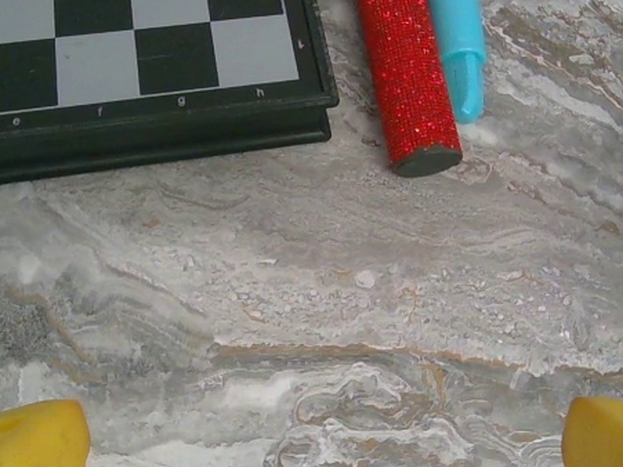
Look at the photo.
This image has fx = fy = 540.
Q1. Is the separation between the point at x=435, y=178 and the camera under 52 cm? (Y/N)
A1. Y

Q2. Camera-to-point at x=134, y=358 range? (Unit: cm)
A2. 27.5 cm

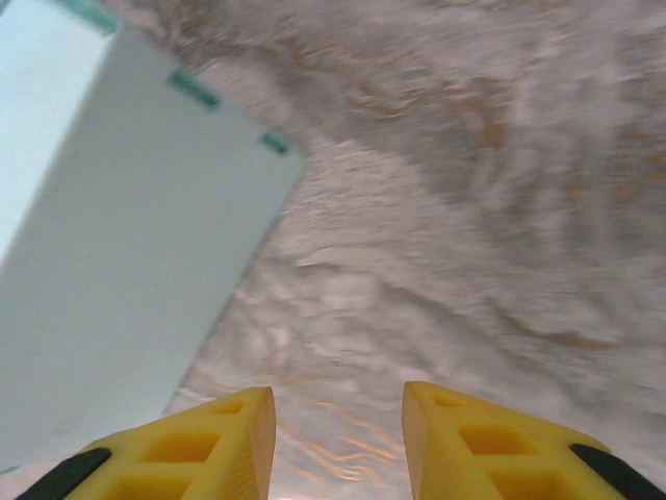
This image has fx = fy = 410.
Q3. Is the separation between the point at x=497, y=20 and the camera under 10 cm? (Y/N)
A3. N

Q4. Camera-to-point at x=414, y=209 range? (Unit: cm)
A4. 16.2 cm

